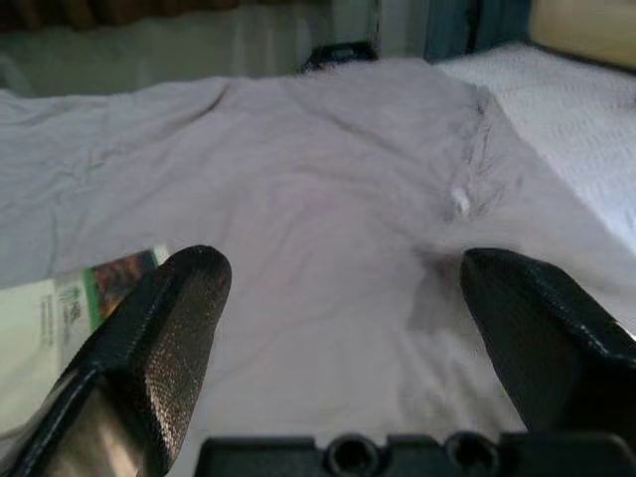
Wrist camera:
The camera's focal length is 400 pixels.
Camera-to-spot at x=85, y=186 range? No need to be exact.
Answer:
27 inches
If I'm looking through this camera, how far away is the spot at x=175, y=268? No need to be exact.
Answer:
3 inches
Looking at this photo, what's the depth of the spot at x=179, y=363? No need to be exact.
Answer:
3 inches
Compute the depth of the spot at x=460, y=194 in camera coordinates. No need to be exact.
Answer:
22 inches
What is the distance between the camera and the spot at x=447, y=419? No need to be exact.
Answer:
15 inches
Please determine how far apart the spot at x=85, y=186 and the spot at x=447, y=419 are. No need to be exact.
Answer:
26 inches
